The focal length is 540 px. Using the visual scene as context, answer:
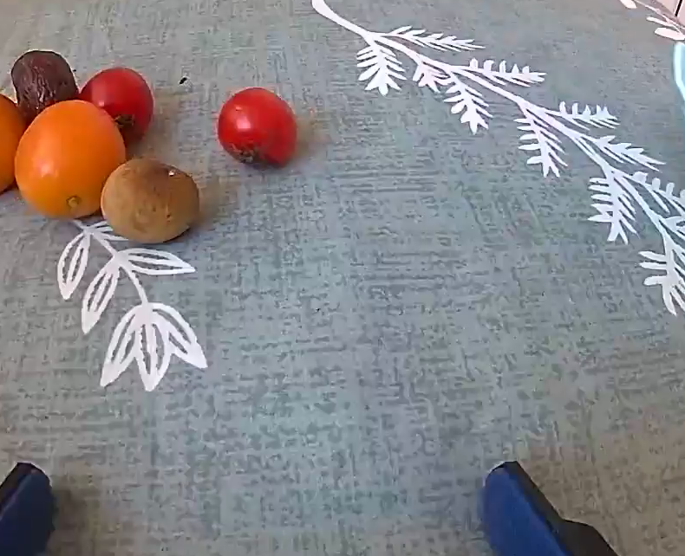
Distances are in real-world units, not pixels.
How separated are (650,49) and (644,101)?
0.084 m

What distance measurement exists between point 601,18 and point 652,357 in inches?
10.81

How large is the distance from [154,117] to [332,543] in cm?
16.5

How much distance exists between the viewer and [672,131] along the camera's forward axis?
222 mm

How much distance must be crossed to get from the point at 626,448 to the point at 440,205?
9.2cm

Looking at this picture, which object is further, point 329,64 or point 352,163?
point 329,64

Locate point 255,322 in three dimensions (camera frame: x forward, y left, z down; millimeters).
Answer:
(135, 22, 11)

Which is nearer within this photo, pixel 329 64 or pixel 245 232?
pixel 245 232

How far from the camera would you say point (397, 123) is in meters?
0.195

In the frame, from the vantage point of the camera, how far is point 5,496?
0.078 metres

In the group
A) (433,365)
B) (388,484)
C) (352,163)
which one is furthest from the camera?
(352,163)

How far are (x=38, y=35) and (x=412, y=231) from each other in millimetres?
239

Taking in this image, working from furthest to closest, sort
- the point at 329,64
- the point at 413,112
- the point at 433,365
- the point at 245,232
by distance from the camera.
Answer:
1. the point at 329,64
2. the point at 413,112
3. the point at 245,232
4. the point at 433,365

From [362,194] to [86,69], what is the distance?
0.151 meters

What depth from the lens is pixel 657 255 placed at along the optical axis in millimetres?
165

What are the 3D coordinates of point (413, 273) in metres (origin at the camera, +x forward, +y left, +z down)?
(0.149, -0.020, -0.001)

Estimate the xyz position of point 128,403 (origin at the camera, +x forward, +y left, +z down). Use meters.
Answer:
(0.117, 0.050, 0.029)

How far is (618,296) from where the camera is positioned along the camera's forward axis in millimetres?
151

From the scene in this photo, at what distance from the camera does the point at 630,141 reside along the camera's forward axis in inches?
8.24

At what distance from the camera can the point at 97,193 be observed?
146 mm

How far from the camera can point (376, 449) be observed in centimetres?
11.5

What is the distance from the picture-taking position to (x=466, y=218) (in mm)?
166

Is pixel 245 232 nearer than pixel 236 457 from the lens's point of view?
No
